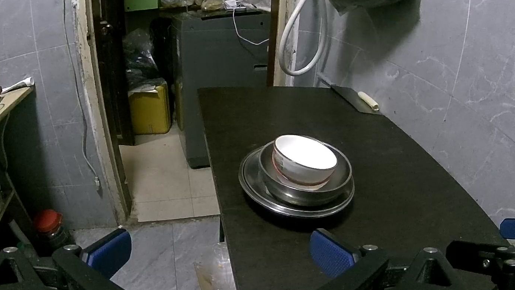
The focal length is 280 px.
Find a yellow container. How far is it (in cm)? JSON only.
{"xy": [148, 108], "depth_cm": 181.0}
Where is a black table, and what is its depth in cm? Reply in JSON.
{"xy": [403, 168], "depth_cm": 44.9}
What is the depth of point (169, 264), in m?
1.118
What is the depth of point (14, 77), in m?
0.779
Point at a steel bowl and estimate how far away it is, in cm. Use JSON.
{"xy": [340, 168], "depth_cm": 35.5}
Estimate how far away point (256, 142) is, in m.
0.506
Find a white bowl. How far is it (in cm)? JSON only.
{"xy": [303, 163], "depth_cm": 32.8}
